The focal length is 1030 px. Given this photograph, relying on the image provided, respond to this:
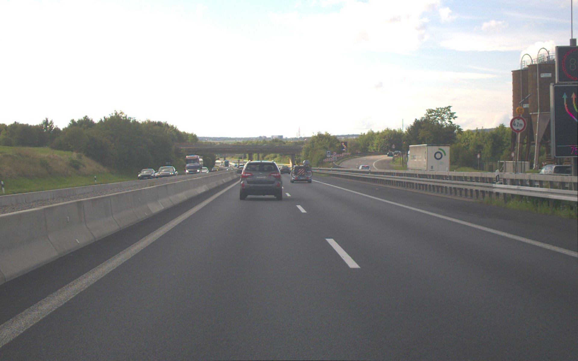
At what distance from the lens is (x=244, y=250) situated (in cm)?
1833

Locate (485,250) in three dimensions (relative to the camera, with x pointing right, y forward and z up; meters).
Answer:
(3.53, 18.34, -1.30)

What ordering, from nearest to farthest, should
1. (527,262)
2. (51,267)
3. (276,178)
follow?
(51,267)
(527,262)
(276,178)

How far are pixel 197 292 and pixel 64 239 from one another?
17.2 ft

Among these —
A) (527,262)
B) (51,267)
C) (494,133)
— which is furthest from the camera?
(494,133)

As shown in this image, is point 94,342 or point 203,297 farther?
point 203,297

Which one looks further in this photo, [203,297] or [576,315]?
[203,297]

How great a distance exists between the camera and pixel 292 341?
894cm

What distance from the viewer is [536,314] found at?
1044cm

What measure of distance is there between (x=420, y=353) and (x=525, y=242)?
12.1 m

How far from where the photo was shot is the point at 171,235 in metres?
21.9

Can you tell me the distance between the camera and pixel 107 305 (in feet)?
36.7

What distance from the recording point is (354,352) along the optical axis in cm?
846

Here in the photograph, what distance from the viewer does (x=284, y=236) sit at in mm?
21707

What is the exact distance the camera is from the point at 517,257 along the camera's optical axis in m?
16.9

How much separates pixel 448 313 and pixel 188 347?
3.07 m

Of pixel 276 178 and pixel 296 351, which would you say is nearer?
pixel 296 351

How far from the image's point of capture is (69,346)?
28.2 ft

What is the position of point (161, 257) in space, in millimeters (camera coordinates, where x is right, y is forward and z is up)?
(-2051, 16881, -1309)

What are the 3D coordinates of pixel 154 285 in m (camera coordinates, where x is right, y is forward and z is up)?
(-1.65, 12.89, -1.34)

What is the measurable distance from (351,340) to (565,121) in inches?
1060

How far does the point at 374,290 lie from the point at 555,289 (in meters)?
2.26

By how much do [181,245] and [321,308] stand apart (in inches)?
334
